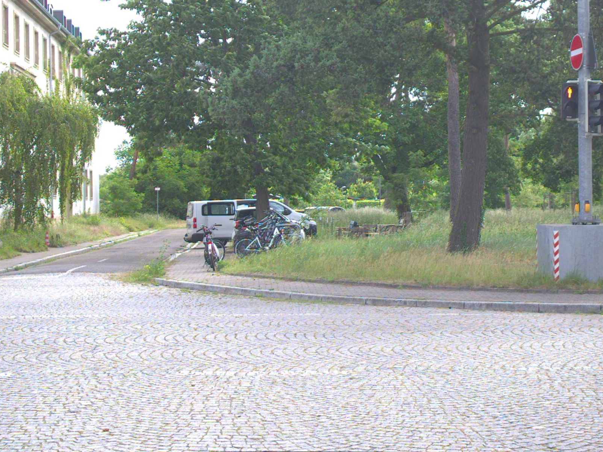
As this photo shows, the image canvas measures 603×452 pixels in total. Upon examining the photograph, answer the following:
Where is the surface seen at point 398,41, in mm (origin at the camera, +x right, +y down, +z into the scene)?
(1899, -3579, 25160)

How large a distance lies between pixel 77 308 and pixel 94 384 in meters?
8.40

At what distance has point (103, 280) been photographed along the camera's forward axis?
26.6 meters

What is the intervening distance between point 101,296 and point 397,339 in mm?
8863

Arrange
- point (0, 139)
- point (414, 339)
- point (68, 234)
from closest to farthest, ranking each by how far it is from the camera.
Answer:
point (414, 339) → point (68, 234) → point (0, 139)

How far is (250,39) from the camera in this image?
39.8 metres

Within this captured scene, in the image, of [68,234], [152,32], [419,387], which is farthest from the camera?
[68,234]

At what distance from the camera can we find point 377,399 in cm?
1014

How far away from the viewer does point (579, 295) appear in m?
20.3

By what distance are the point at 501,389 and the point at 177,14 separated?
3014 centimetres

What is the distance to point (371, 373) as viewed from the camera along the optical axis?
38.4 feet

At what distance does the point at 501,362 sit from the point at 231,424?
13.5 ft

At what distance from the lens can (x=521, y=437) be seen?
27.6 ft

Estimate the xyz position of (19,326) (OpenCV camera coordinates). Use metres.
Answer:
(-3.52, 1.25, 16.09)

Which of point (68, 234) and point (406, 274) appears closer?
point (406, 274)

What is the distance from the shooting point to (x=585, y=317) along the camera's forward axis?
17.5m

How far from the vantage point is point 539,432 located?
859 centimetres

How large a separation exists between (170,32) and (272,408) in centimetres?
3120

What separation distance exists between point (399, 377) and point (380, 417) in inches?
80.8

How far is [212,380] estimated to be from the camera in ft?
36.8

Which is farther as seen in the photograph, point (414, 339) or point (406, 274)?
point (406, 274)

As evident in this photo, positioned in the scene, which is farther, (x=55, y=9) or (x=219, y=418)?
(x=55, y=9)

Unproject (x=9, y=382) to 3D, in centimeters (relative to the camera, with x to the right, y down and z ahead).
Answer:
(-251, 134, 1107)
